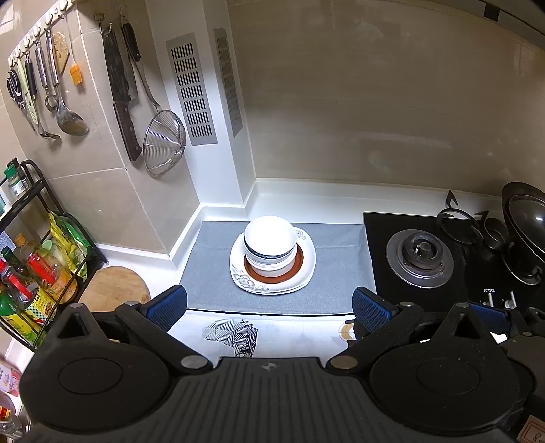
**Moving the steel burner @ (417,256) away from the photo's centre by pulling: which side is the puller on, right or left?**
right

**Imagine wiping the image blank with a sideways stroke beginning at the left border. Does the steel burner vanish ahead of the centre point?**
no

